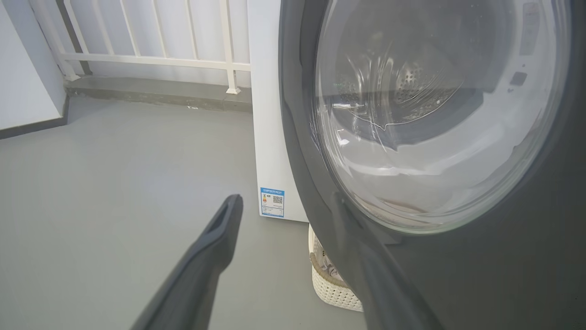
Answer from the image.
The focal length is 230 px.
Tell me how wide the blue label sticker near x=273, y=201 is. Use cm. Answer in a sentence.
Answer: I'd estimate 6.5 cm.
Give me the direct distance from the white railing near x=151, y=59 to the blue label sticker near x=273, y=201. Use cm. Tell me briefly.
Answer: Approximately 118.1 cm.
I want to know how far the white railing near x=151, y=59 is from the camera. Use cm. Answer in a sentence.
Answer: It's about 124.9 cm away.
